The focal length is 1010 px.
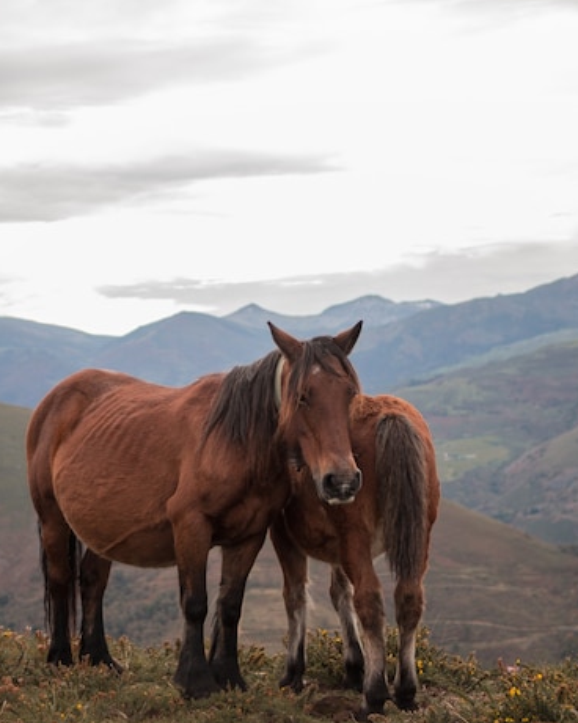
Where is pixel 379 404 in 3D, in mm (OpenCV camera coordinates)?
(797, 385, 8915)

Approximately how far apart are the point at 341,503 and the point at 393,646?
324 cm

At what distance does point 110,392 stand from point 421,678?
4451 mm

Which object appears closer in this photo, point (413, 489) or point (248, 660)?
point (413, 489)

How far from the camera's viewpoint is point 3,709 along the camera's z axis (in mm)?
8354

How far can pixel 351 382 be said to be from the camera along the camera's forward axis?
826 cm

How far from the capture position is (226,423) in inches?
348

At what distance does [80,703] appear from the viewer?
8626mm

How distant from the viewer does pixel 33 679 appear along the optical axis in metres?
9.75

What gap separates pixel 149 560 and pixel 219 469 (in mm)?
1609

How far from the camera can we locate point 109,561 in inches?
431

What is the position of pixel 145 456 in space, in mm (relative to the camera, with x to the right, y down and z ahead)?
(-1373, 911, 9573)

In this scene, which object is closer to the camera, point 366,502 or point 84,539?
point 366,502

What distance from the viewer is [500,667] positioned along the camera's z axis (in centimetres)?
934

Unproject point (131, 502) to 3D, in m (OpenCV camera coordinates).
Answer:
(-1.50, 1.34, 9.53)

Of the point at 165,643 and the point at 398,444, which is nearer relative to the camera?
the point at 398,444

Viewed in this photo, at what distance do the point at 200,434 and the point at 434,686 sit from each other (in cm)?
345

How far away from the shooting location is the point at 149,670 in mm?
10519

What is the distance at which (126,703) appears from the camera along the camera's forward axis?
8.72m

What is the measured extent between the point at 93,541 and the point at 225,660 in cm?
180

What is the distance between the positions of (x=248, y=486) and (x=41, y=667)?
3.46 meters
